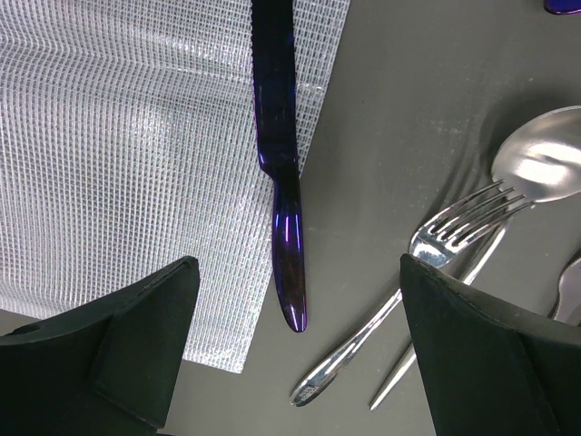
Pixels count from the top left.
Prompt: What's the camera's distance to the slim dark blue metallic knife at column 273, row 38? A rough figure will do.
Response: 15cm

